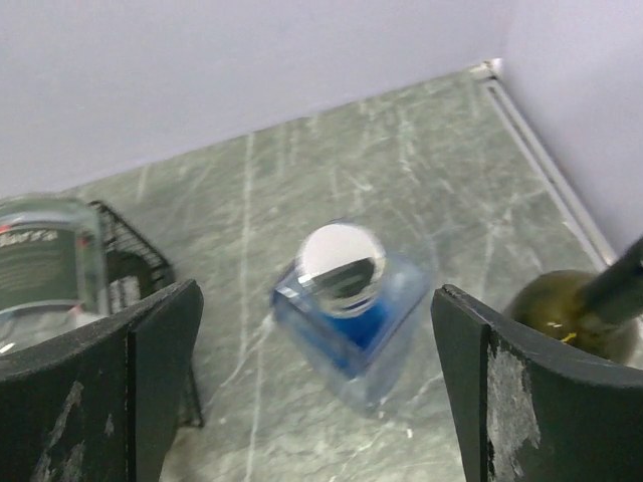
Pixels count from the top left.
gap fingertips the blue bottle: 0.026 metres
